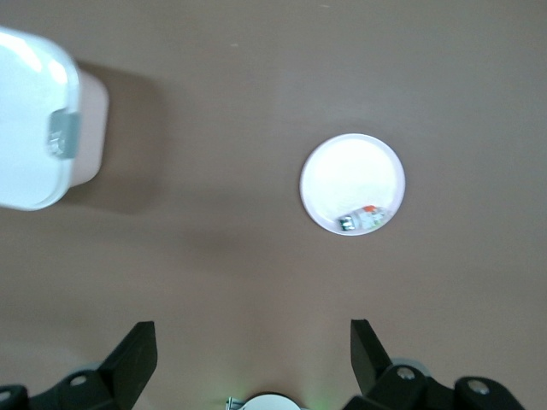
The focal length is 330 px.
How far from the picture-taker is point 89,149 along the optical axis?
21.41 inches

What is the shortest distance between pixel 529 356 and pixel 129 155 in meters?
0.880

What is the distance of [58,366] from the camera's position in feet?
2.281

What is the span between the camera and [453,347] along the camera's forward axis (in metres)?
0.663

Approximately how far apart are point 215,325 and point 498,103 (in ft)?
2.209

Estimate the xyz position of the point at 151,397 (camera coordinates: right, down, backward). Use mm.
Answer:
(-265, 410, -702)

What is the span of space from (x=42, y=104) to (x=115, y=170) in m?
0.184

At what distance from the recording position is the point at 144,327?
14.1cm

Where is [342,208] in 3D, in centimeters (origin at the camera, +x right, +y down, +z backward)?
(12.4, 0.5, -61.6)

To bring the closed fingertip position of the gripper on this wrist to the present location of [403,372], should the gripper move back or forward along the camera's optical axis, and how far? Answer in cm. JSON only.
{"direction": "back", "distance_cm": 6.0}

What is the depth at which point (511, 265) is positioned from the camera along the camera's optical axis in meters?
0.630

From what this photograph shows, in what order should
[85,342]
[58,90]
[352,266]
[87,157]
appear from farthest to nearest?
[85,342] > [352,266] > [87,157] > [58,90]

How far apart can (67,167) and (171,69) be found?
246 millimetres

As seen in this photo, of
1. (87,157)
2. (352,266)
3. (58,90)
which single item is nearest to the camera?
(58,90)

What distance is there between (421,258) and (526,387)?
0.362 m

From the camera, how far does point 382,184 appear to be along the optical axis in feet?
1.982

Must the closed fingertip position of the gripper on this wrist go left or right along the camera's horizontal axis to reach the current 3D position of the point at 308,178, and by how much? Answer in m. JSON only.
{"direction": "right", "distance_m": 0.072}

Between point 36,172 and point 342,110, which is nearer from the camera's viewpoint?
point 36,172

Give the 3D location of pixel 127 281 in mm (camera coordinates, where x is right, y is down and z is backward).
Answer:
(-294, 150, -656)

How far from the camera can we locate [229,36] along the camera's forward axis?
57.1 cm

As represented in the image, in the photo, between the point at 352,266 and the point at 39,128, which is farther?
the point at 352,266

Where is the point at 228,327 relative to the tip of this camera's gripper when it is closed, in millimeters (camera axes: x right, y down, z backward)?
(-84, 186, -504)

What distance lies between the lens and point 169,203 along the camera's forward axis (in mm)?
626

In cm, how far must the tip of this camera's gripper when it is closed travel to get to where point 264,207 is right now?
46.3

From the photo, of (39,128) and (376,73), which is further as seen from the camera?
(376,73)

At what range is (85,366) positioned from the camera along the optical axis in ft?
2.276

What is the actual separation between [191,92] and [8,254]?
19.16 inches
